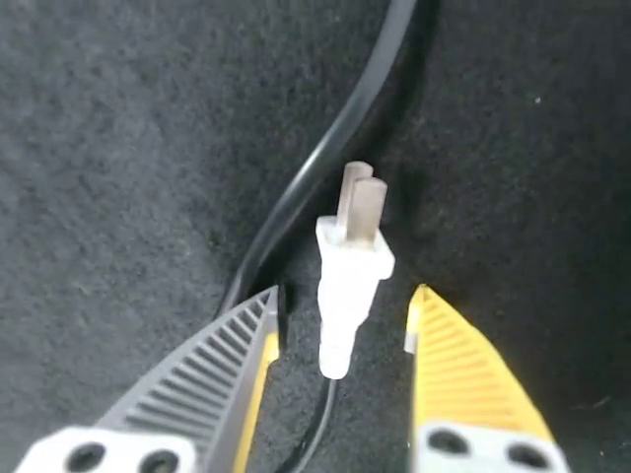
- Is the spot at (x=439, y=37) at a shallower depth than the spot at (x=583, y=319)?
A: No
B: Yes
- B
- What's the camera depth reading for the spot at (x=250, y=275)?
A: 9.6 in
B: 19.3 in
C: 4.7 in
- C
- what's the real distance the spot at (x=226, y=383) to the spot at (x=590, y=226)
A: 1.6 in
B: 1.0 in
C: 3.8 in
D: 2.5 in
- C
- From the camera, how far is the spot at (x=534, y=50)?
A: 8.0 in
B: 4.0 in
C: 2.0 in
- B
